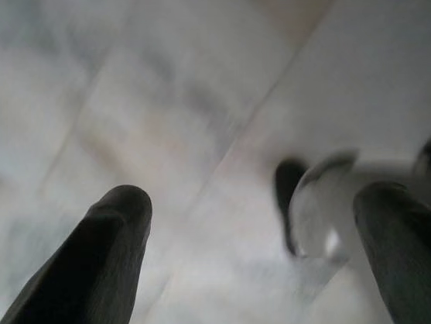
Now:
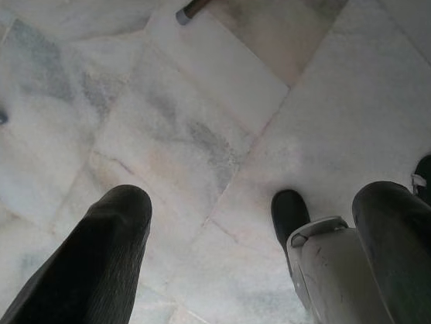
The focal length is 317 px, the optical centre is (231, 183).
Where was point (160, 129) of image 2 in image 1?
[156, 91]
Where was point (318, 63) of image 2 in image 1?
[328, 23]
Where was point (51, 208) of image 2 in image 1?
[39, 172]
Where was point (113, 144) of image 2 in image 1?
[104, 105]
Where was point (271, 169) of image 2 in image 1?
[273, 136]
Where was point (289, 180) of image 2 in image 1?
[291, 149]
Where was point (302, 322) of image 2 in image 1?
[298, 288]
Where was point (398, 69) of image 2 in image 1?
[411, 33]
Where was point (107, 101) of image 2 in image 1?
[97, 57]
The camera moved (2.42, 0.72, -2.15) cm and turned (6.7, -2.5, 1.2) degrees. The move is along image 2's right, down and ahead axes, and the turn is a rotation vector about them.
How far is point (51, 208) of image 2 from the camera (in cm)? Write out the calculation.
Same point in image 1: (39, 172)
Lens distortion: small
Without the rotation = (39, 172) rotated by (-6.7, 2.5, -1.2) degrees = (57, 213)
Shift in x = 57 - 51 = 6 px, too small to triangulate
Depth by eye ≈ 62.8 cm
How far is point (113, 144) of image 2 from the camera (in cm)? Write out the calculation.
Same point in image 1: (104, 105)
Lens distortion: small
Without the rotation = (104, 105) rotated by (-6.7, 2.5, -1.2) degrees = (121, 147)
Shift in x = 121 - 113 = 8 px, too small to triangulate
Depth by eye ≈ 60.8 cm
